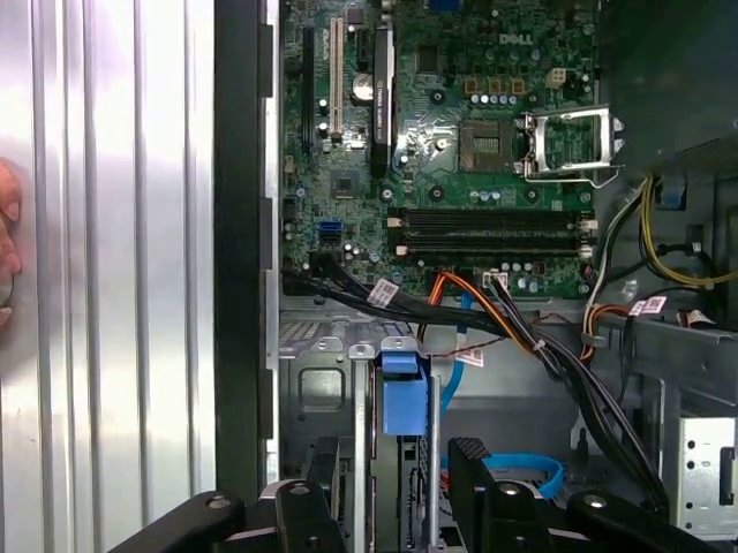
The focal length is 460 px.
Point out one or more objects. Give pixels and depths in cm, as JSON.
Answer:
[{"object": "drive cage", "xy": [309, 386], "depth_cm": 37.1}, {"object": "disk", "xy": [404, 395], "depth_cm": 21.8}]

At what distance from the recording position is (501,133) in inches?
13.97

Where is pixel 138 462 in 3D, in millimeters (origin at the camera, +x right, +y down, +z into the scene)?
(-188, 150, 375)

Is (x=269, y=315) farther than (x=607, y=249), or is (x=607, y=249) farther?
(x=607, y=249)

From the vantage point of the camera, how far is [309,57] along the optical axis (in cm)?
34.3

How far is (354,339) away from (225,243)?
0.082 m

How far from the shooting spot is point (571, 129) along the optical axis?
0.358m

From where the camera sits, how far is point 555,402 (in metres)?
0.382

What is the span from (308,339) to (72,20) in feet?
1.104

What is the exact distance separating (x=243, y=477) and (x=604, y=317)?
0.274 metres

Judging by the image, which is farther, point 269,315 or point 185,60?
point 185,60

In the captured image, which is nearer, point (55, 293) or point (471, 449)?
point (471, 449)

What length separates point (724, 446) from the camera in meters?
0.219

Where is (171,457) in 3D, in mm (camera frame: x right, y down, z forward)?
(-161, 146, 376)

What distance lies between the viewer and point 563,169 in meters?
0.347

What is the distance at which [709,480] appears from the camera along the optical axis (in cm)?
22.0

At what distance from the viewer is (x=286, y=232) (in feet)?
1.135

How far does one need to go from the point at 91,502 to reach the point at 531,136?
0.462 metres
